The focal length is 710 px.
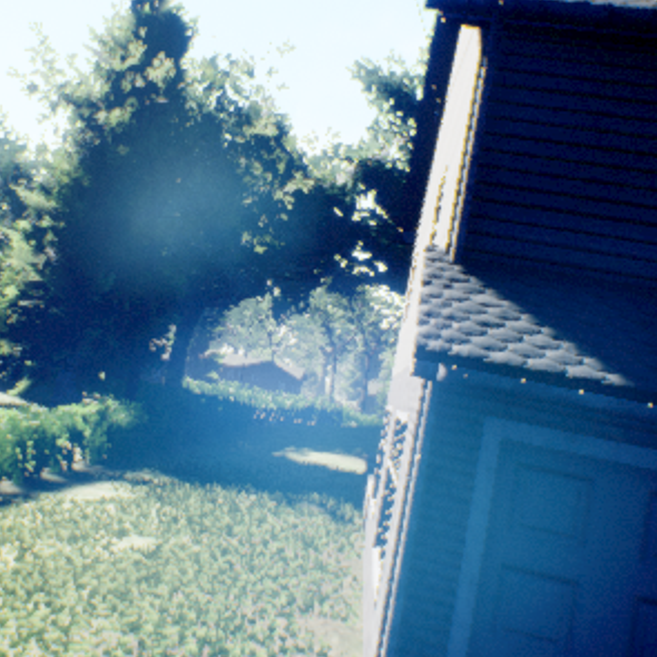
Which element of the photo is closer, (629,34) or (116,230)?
(629,34)

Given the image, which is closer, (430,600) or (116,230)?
(430,600)

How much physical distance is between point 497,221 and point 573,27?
1982 millimetres

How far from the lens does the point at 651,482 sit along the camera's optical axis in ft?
22.2

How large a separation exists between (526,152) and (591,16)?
1317 millimetres

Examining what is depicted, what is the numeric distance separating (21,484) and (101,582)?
8748mm

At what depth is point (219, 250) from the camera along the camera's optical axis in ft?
194

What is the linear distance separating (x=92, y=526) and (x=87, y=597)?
5.01m

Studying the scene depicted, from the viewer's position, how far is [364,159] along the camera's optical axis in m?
54.7

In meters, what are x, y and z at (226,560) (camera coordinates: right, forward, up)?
(-1.66, 11.22, -3.57)

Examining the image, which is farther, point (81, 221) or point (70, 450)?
point (81, 221)

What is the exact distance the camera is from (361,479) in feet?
86.8

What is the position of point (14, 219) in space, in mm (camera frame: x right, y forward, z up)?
(-32159, 68792, 11191)

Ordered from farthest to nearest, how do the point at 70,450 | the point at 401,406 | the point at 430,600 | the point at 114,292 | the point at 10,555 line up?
the point at 114,292, the point at 70,450, the point at 10,555, the point at 401,406, the point at 430,600

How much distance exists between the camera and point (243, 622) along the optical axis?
28.2 feet

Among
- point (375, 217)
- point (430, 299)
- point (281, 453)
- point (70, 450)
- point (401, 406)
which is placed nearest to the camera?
point (430, 299)

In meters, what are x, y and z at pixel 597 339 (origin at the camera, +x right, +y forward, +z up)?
(2.12, 6.04, -0.07)

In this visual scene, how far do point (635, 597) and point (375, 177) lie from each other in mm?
48754

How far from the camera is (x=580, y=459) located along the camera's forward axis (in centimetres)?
681

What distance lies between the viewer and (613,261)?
690 centimetres

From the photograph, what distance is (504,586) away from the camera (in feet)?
22.1

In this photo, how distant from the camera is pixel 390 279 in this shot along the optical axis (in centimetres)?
5313

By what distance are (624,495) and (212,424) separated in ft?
110
